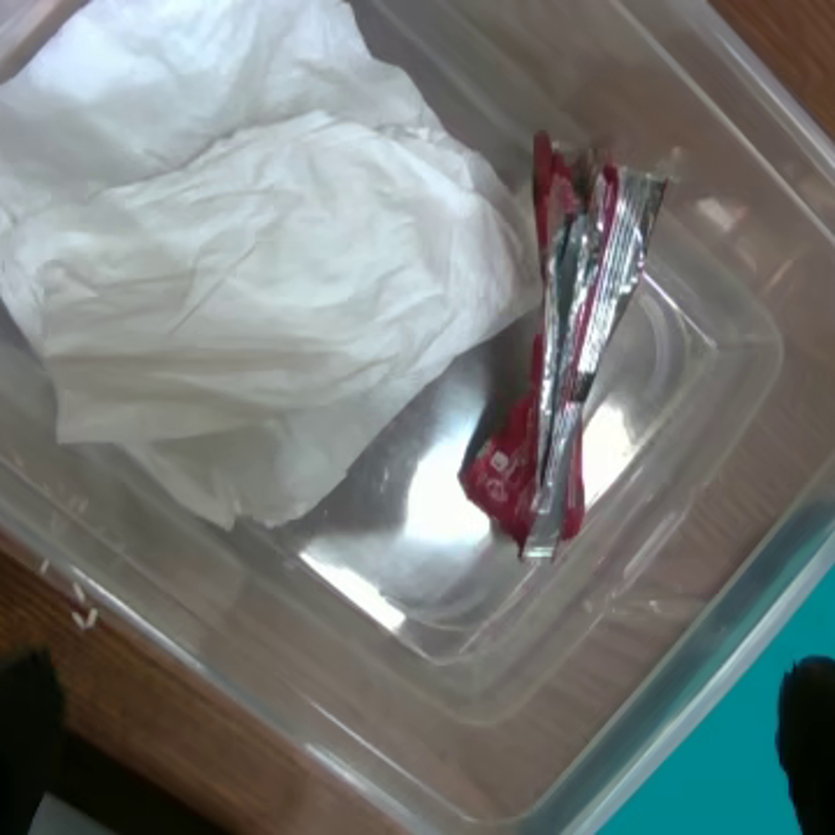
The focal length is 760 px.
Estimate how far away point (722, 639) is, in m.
0.189
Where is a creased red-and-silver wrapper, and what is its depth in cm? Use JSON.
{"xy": [599, 198], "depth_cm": 19.3}
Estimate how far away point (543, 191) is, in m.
0.228
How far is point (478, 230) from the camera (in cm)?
23.9
